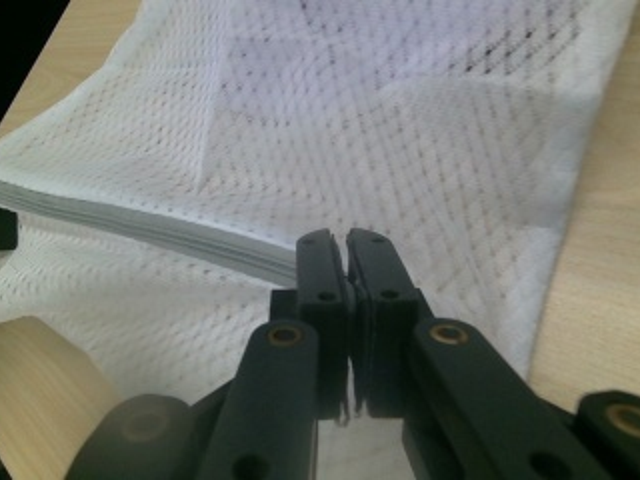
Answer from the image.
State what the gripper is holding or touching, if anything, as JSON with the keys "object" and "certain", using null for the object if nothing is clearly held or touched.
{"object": "grey strip on the white mesh fabric", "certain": false}
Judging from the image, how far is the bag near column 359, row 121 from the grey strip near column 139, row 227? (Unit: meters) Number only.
0.099
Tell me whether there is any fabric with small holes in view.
Yes, there is.
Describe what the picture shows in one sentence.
A black two-fingered gripper is positioned over a white mesh fabric item with a grey strip along it, lying on a light wooden surface.
